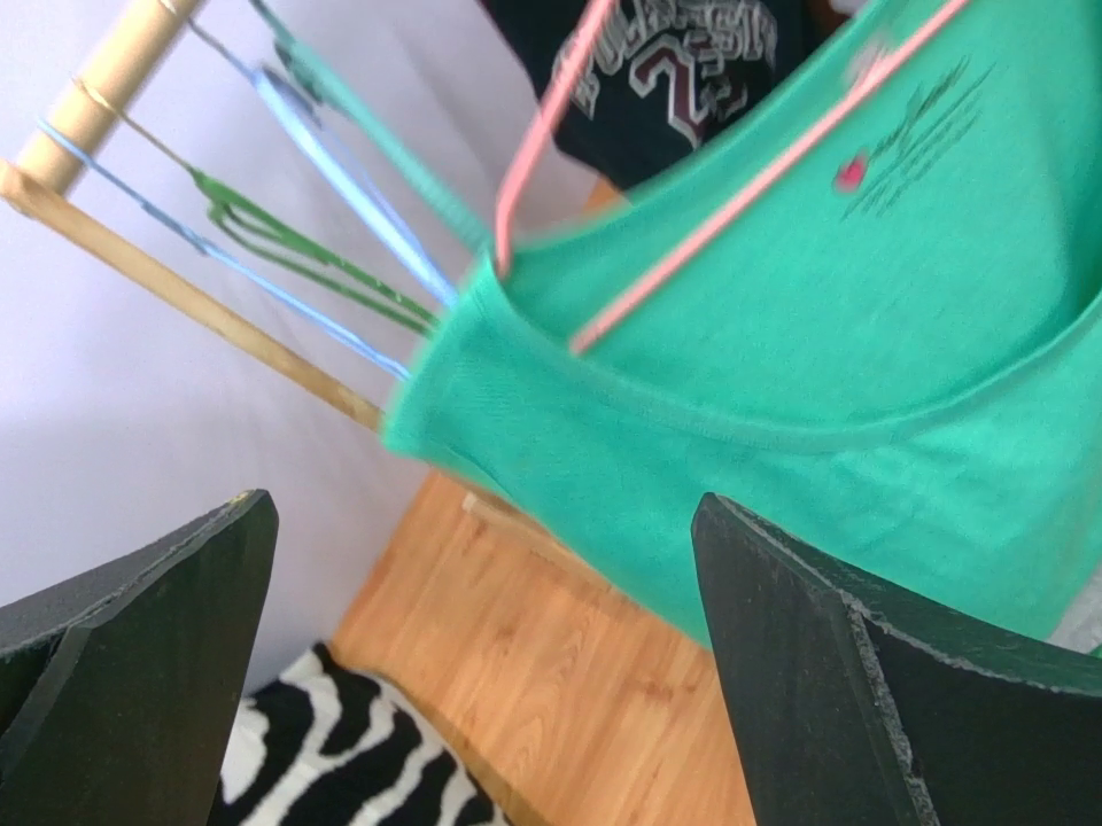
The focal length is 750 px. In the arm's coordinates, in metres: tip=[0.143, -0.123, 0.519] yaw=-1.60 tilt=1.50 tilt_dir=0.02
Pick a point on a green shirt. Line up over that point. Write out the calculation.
Green shirt: pixel (914, 368)
Going straight down, the gripper lands at: (968, 811)
Error right in the image: about 0.074 m (measured in the arm's xy plane; from this camera angle, the point appears left of the landing spot)
Error up in the image: about 0.139 m
Image right, in the arm's axes = (cos(yaw), sin(yaw)) = (cos(-1.60), sin(-1.60)) = (-0.029, -1.000)
Image up, in the arm's axes = (-sin(yaw), cos(yaw)) = (1.000, -0.029)
Move = error right * image right + error up * image up = 0.074 * (-0.029, -1.000) + 0.139 * (1.000, -0.029) = (0.137, -0.078) m
Goal = tip + move = (0.143, -0.123) + (0.137, -0.078) = (0.280, -0.201) m
Distance to move = sqrt(0.137^2 + (-0.078)^2) = 0.158 m
Already lined up (within 0.02 m)? 0.158 >= 0.02, so no
